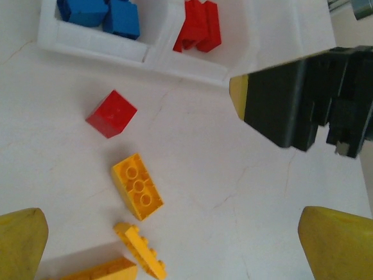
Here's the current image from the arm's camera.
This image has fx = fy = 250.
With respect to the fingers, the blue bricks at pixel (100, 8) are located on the left.
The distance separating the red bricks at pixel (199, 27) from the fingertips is 0.295 metres.
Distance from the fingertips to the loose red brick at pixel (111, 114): 0.165 metres.
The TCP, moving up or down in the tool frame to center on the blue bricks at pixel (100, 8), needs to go 0.070 metres up.
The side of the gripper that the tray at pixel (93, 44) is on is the left.
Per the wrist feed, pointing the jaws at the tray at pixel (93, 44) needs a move up.
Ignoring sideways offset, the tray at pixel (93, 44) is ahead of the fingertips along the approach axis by 0.186 metres.
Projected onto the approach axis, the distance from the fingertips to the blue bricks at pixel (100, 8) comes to 0.219 metres.
